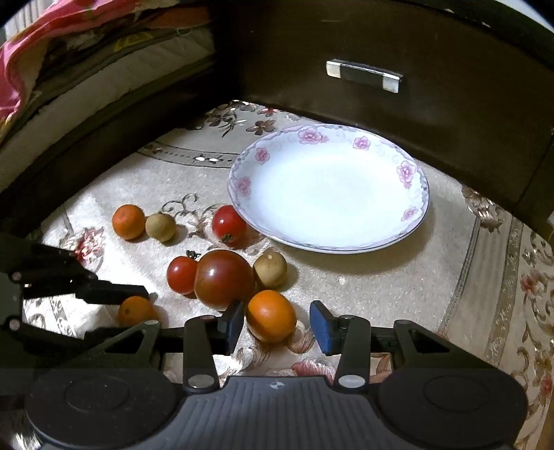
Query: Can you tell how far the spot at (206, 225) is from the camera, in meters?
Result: 0.234 m
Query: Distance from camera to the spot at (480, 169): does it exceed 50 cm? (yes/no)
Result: no
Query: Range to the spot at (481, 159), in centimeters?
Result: 20.8 cm
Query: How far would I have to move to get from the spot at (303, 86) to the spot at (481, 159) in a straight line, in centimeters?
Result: 25.1 cm
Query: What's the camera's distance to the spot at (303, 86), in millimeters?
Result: 310 mm
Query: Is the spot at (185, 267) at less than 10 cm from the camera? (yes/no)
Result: no
